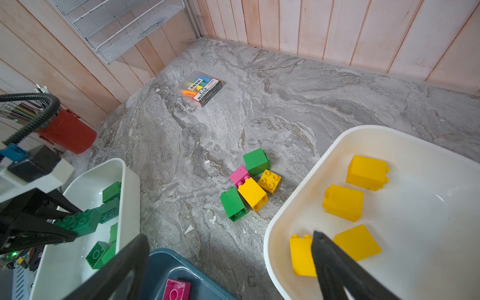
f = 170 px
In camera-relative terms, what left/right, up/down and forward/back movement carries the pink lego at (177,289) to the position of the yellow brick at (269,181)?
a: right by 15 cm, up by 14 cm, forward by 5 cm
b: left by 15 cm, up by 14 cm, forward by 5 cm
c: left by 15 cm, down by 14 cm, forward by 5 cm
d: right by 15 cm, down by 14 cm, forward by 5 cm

a: right by 15 cm, up by 14 cm, forward by 5 cm

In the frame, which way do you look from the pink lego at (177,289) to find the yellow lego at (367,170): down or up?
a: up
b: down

a: up

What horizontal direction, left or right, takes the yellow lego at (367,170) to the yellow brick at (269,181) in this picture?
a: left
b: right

a: left

